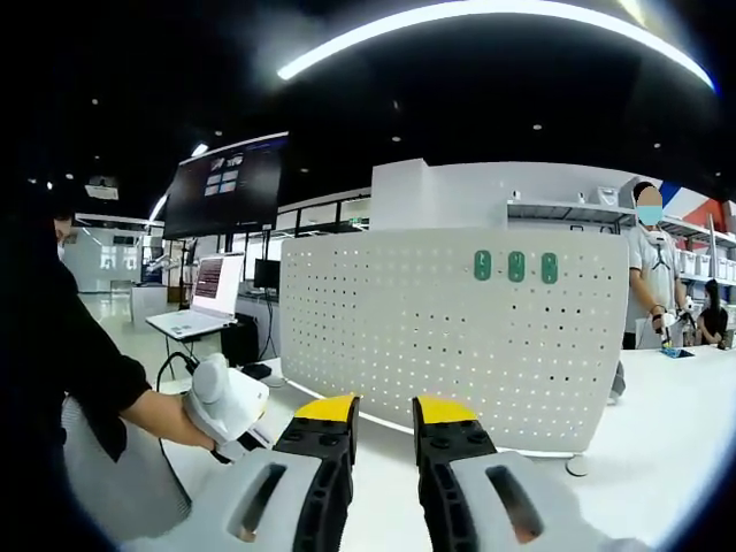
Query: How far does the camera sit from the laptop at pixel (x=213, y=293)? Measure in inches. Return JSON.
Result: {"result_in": 30.7}
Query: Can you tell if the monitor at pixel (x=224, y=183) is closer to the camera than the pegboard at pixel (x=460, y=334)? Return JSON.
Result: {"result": false}
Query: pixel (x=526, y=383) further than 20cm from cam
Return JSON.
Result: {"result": true}
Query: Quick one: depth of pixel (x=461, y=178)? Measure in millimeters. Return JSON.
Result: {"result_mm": 2736}
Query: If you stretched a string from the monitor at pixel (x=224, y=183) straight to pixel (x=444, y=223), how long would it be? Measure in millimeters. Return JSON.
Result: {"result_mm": 2547}
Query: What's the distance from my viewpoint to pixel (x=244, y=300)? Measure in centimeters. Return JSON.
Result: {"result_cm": 258.1}
